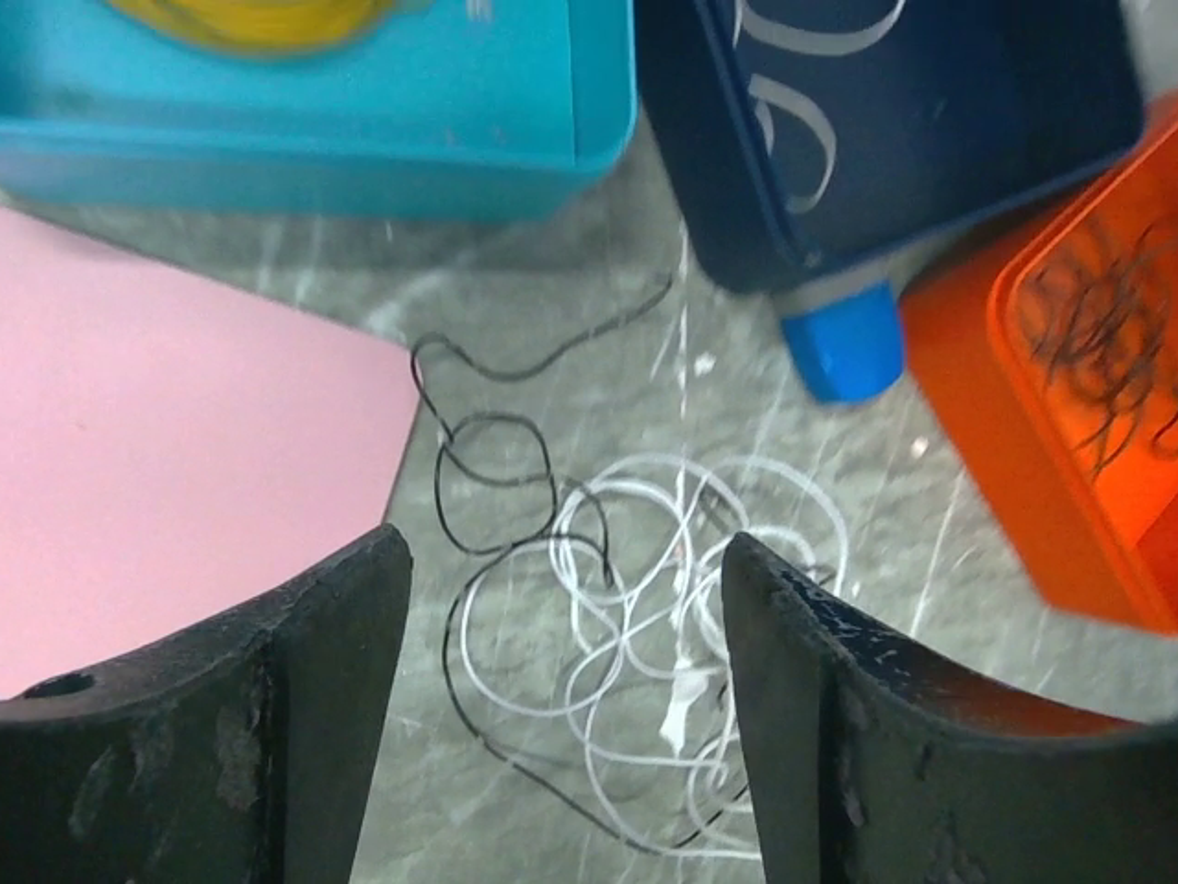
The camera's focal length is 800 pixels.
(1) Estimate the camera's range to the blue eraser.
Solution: roughly 305 millimetres
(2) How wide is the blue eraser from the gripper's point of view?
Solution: roughly 45 millimetres
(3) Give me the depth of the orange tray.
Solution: roughly 393 millimetres
